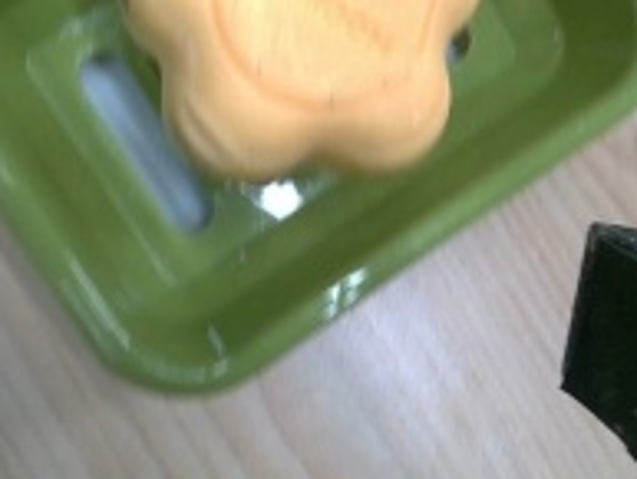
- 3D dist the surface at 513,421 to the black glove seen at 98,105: No black glove in this image
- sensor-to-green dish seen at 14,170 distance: 4.5 inches
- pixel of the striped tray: Not found
